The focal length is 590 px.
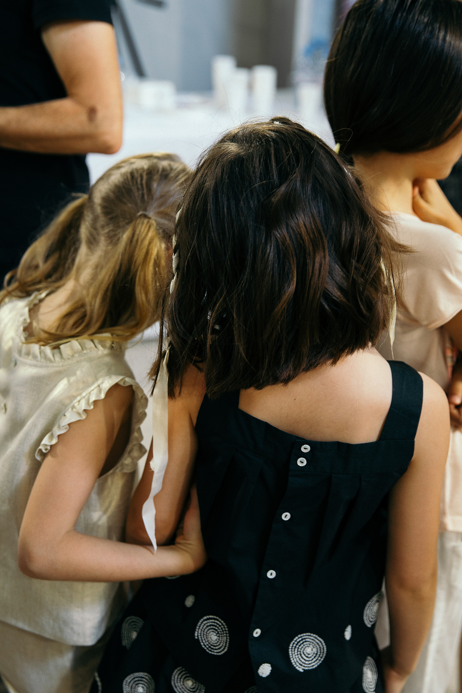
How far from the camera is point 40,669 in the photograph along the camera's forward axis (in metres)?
0.95

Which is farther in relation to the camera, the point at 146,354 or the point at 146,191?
the point at 146,354

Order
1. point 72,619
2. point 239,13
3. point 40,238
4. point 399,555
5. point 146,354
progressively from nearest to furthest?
point 399,555
point 72,619
point 40,238
point 146,354
point 239,13

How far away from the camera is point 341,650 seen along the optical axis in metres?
0.75

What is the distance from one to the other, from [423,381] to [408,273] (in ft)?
0.60

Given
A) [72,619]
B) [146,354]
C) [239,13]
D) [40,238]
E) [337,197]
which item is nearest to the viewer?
[337,197]

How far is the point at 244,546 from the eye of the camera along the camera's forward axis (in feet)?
2.35

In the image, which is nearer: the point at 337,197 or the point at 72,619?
the point at 337,197

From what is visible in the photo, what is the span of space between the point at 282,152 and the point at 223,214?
3.3 inches

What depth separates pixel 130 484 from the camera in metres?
0.91

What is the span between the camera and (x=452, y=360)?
2.91 feet

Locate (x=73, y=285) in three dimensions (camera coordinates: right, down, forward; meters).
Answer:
(-0.24, -0.09, 0.91)

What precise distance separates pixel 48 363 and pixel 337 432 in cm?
42

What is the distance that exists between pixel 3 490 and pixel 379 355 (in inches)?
22.4

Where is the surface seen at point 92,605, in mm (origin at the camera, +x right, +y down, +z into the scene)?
(-208, 391, 898)

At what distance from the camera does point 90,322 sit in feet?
2.80

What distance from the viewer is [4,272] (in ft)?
4.42

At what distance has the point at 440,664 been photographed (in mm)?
965

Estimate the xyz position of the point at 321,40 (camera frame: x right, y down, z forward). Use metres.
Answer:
(0.53, -1.79, 3.46)

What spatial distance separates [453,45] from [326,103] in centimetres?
19

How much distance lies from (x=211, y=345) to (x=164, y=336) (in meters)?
0.10

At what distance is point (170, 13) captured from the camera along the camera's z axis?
3.56 meters
